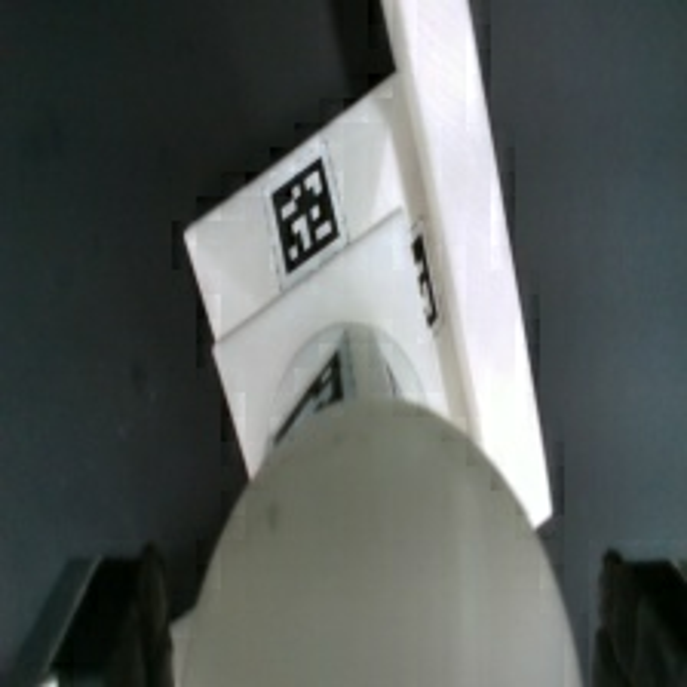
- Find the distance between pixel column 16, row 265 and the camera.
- roughly 0.186m
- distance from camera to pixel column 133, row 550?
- roughly 0.207m
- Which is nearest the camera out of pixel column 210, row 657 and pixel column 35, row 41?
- pixel column 210, row 657
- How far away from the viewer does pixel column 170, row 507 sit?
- roughly 0.205m
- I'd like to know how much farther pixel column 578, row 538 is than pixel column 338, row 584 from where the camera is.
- roughly 0.161m
